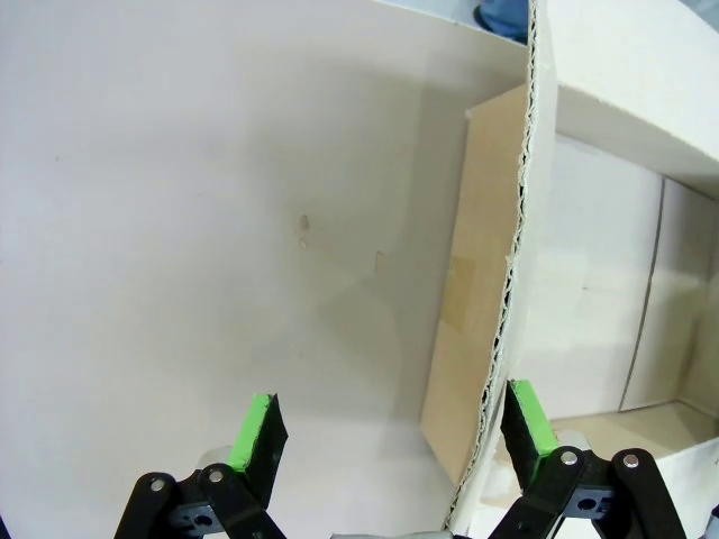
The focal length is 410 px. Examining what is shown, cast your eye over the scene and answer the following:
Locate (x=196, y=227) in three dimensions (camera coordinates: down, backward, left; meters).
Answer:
(-0.032, -0.255, 0.108)

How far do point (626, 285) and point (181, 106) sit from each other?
0.40 m

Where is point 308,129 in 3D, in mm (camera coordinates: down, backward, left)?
(-97, -258, 34)

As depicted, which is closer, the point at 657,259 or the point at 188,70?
the point at 188,70

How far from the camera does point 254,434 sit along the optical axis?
0.388ft

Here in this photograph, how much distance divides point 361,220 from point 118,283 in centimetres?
17.6

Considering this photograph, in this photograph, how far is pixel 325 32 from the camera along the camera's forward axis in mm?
248

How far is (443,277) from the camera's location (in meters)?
0.29

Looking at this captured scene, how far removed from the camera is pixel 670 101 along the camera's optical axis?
20.0cm

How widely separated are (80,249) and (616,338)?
45.8 cm

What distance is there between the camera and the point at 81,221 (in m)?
0.24

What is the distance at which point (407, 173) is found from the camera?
0.27 metres

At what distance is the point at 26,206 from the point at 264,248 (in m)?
0.19

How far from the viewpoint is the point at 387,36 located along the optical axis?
25.5cm

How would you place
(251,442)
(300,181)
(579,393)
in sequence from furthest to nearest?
(579,393) > (300,181) > (251,442)

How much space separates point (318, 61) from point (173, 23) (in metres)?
0.11

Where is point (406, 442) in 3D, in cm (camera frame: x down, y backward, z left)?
(13.5, -31.0, -3.8)

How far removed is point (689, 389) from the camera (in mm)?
362

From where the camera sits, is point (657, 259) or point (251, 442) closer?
point (251, 442)

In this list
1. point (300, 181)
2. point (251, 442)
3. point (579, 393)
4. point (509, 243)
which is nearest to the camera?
point (251, 442)

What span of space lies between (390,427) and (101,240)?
0.839 ft

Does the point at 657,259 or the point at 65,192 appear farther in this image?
the point at 657,259

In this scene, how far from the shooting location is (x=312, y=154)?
0.26 m
